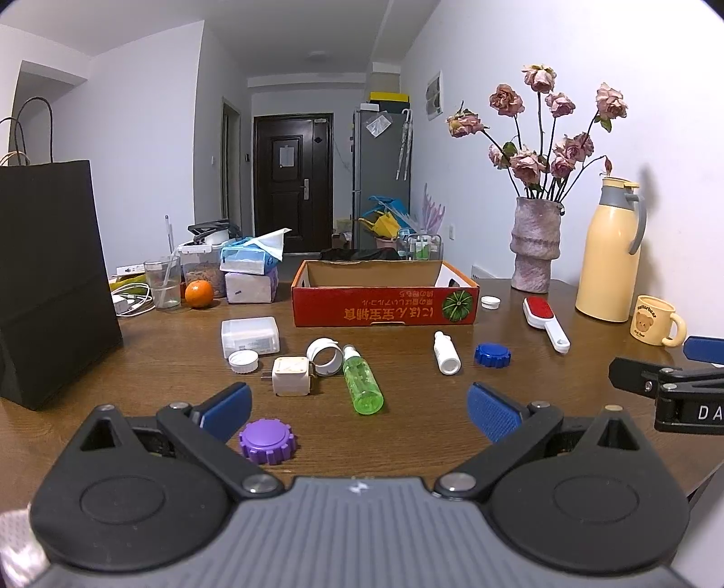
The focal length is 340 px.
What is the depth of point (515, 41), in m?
1.045
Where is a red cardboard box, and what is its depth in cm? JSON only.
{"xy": [330, 292], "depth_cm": 56.2}
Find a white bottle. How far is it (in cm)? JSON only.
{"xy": [448, 362], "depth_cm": 42.9}
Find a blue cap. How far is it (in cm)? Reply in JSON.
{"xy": [488, 354], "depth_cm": 45.4}
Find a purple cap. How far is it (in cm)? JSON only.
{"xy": [265, 439], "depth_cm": 28.8}
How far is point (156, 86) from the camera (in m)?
2.171
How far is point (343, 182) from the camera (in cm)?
477.1
